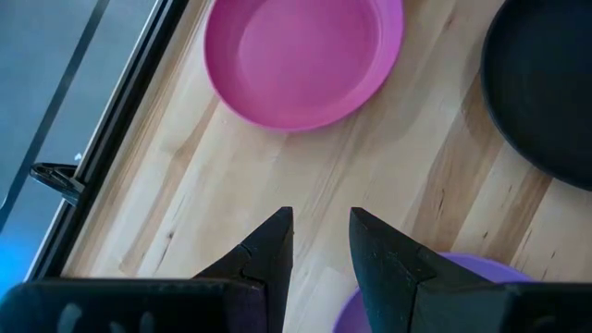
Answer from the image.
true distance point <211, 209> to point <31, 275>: 9.0in
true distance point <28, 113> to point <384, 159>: 80.9in
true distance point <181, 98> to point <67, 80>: 66.1in
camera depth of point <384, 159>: 11.0in
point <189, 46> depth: 13.5in
